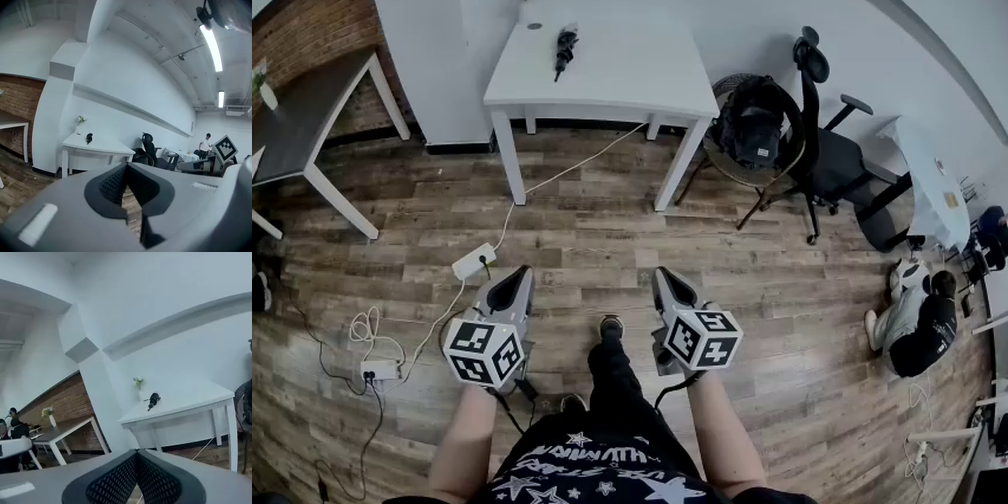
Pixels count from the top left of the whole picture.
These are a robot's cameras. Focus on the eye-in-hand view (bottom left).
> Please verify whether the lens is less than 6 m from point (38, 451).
Yep
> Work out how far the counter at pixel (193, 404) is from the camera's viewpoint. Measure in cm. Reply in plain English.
Seen from the camera, the counter at pixel (193, 404) lies at a depth of 60.3 cm.
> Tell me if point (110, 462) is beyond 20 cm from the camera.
Nope
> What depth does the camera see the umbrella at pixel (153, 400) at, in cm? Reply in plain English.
The camera is separated from the umbrella at pixel (153, 400) by 91.5 cm.
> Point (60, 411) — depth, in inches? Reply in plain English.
Point (60, 411) has a depth from the camera of 84.5 in.
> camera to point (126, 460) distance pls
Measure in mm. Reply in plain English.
The distance from the camera to point (126, 460) is 84 mm.
